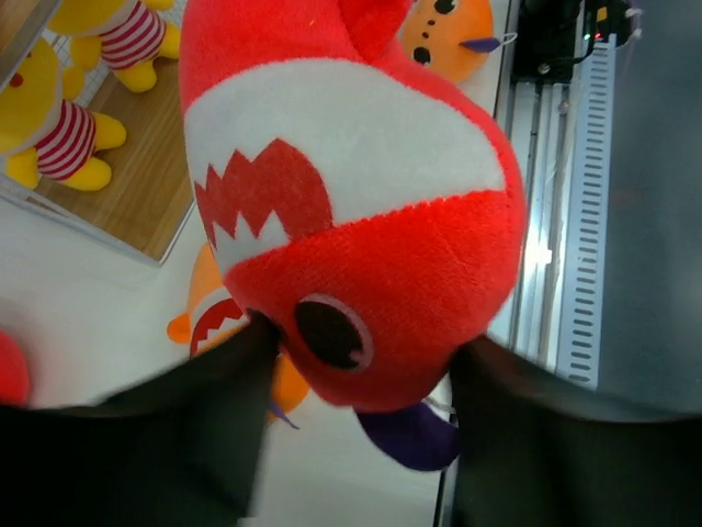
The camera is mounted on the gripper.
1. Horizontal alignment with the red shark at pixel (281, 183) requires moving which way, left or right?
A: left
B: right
A
